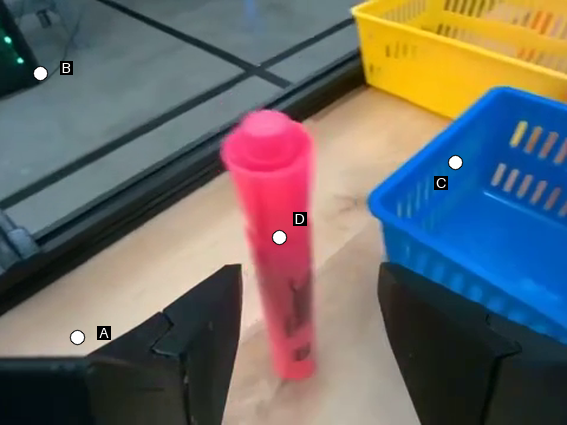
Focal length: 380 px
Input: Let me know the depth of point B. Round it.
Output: 224 cm.
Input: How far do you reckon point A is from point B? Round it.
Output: 261 cm.
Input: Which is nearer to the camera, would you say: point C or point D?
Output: Point D.
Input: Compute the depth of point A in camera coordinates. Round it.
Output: 18 cm.
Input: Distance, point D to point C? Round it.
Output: 13 cm.
